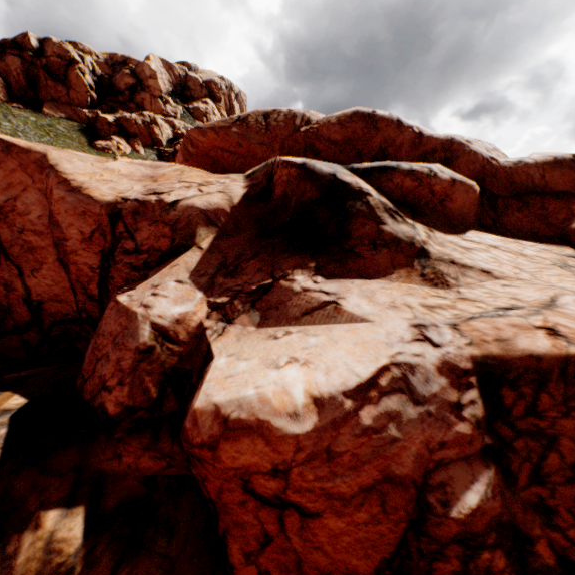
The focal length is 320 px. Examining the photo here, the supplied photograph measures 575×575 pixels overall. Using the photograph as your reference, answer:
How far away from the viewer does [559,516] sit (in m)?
6.36

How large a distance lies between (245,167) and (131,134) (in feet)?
150

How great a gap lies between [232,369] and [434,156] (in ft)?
57.6

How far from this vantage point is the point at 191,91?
75.6m

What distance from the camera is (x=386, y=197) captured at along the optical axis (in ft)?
50.4

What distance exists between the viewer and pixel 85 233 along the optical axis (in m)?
14.9

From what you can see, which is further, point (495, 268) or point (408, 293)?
point (495, 268)

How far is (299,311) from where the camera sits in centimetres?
1125

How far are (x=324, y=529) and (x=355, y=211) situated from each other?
11.3 meters

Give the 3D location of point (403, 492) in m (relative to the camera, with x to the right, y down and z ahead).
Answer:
(2.42, 4.29, 6.79)

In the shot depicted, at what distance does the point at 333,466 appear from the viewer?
671 cm

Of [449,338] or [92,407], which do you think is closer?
[449,338]

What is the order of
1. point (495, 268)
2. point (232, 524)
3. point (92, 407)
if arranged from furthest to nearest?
1. point (495, 268)
2. point (92, 407)
3. point (232, 524)

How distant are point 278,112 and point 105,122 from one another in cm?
4700

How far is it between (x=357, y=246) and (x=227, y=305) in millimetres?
5923

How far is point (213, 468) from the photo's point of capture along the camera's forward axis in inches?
281

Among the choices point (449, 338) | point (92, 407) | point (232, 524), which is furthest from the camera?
point (92, 407)

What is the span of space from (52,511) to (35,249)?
1266cm

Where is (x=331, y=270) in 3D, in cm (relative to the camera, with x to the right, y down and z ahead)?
(175, -67, 1287)

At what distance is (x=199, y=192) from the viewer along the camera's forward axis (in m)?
15.7

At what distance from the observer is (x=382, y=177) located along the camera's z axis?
16.1 metres

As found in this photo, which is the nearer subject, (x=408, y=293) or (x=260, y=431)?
(x=260, y=431)

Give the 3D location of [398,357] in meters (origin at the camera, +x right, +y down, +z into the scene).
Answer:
(2.81, 1.76, 8.17)
